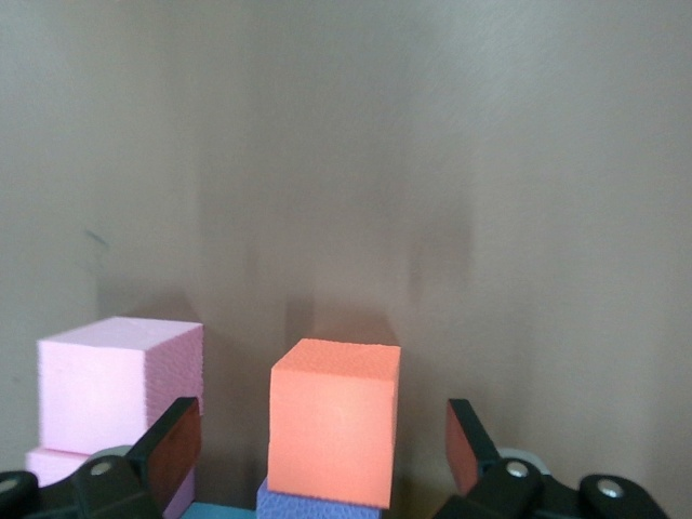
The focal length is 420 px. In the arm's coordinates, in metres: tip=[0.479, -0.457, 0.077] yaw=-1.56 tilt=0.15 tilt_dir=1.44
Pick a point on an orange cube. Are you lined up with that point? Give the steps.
Orange cube: pixel (332, 420)
Where the gripper would land: (334, 398)
Offset right in the picture ≈ -0.001 m
Offset up in the picture ≈ -0.010 m
Picture right, in the arm's axes = (cos(yaw), sin(yaw)) = (cos(-1.56), sin(-1.56)) = (0.011, -1.000)
Picture up, in the arm's axes = (-sin(yaw), cos(yaw)) = (1.000, 0.011)
Move = offset right * picture right + offset up * picture up = -0.001 * (0.011, -1.000) + (-0.010) * (1.000, 0.011) = (-0.010, 0.001) m
Goal = tip + move = (0.479, -0.457) + (-0.010, 0.001) = (0.469, -0.456) m
Distance to move = sqrt((-0.010)^2 + 0.001^2) = 0.010 m
Lined up (within 0.02 m)? 0.010 < 0.02, so yes
